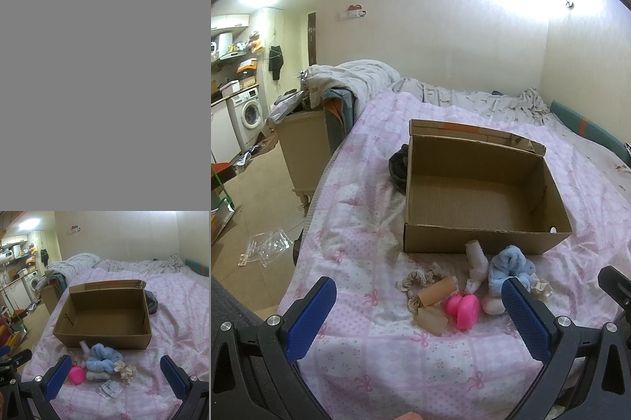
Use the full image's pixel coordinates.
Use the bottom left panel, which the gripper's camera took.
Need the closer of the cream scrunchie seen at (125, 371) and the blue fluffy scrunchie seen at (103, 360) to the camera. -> The cream scrunchie.
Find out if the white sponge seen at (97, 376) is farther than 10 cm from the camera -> Yes.
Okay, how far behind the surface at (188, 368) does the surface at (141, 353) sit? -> About 9.4 cm.
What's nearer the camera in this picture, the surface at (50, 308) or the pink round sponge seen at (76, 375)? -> The pink round sponge seen at (76, 375).
